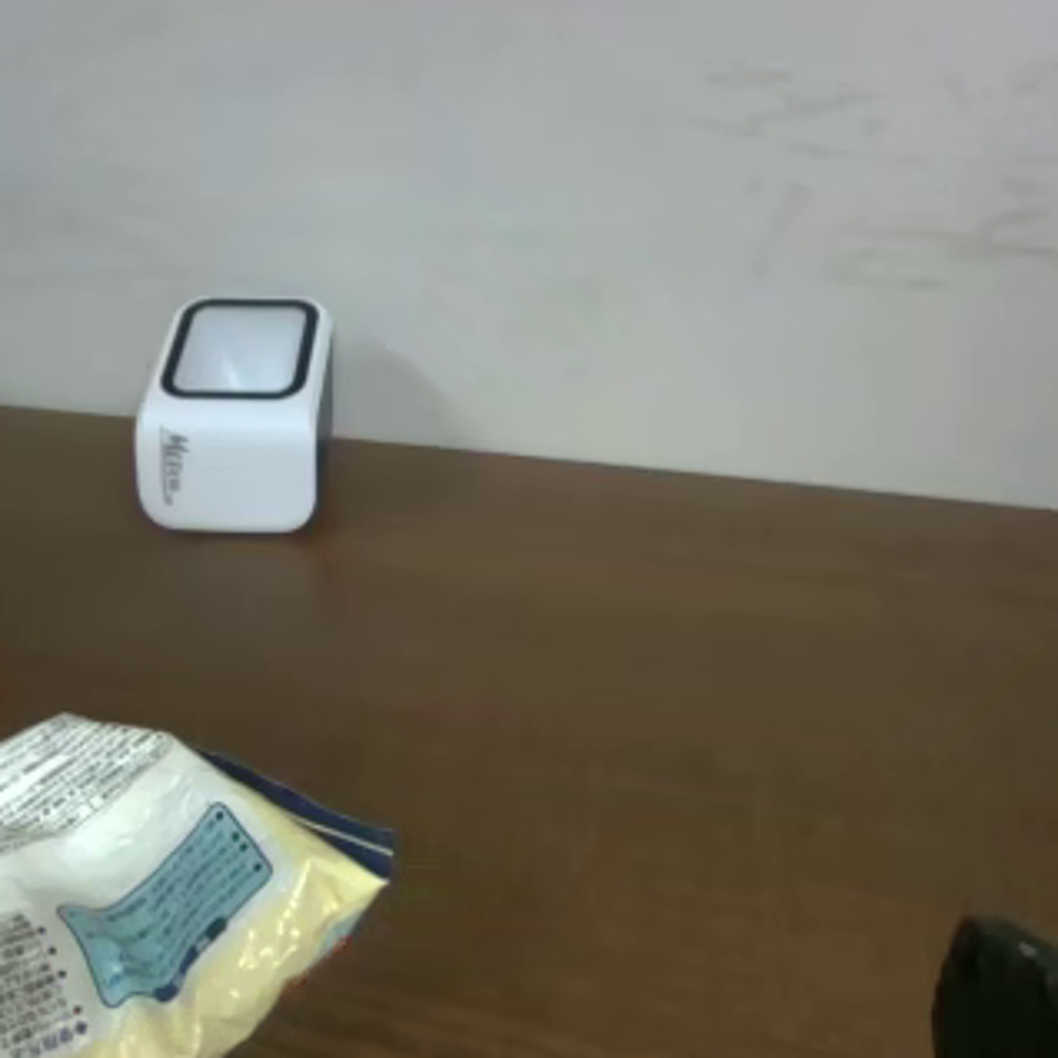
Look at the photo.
What's the minimum gripper opening that fits around the scanner seen at (237, 410)? 9.4 cm
How far away from the viewer does the scanner seen at (237, 410) sit? 53.0 cm
what is distance between the scanner seen at (237, 410) and the bag seen at (14, 926) 31.0 cm
